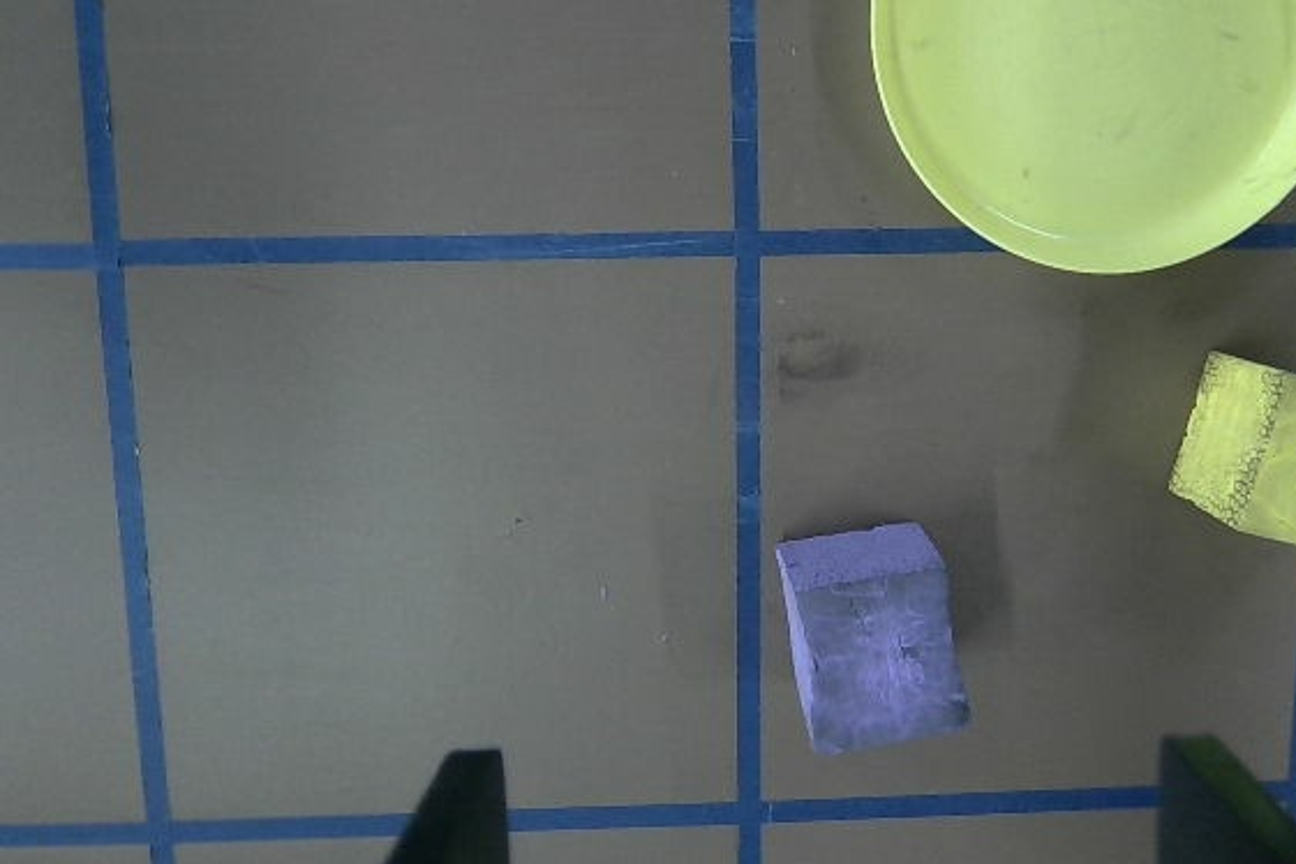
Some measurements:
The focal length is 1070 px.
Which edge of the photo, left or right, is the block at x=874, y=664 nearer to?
Right.
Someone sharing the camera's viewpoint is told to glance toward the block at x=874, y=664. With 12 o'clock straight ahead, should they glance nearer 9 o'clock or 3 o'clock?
3 o'clock.
